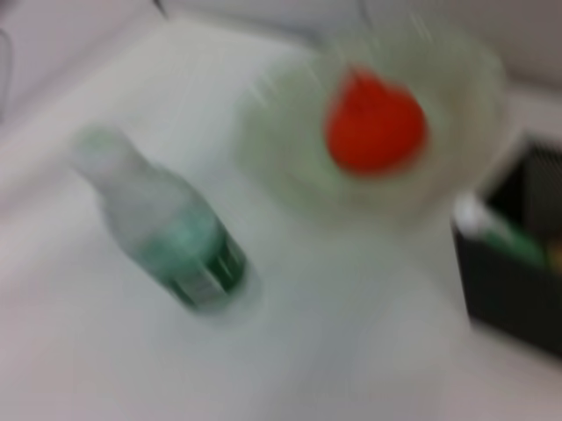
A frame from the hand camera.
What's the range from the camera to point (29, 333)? 48.4 centimeters.
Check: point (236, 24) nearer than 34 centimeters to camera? No.
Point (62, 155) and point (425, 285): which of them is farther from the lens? Point (62, 155).
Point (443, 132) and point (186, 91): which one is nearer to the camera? Point (443, 132).
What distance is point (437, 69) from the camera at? 50.1 centimeters.
